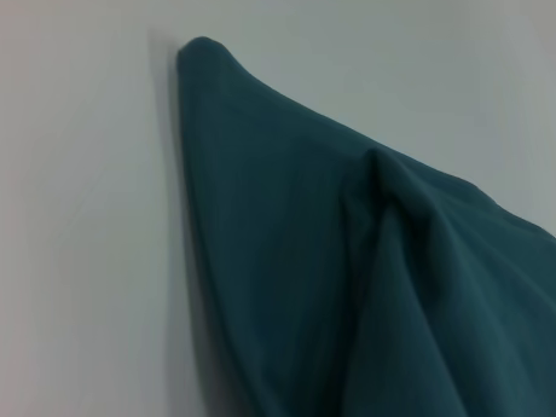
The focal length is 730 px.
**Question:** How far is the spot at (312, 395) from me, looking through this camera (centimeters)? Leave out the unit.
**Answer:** 23.5

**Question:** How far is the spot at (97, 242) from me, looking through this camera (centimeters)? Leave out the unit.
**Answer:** 21.4

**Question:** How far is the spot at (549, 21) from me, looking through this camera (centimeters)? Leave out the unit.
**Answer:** 75.6

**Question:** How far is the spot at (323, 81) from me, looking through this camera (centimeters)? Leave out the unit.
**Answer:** 36.2

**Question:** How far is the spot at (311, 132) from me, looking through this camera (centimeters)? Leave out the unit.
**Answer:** 31.9

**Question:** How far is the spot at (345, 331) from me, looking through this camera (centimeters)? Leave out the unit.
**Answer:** 26.0

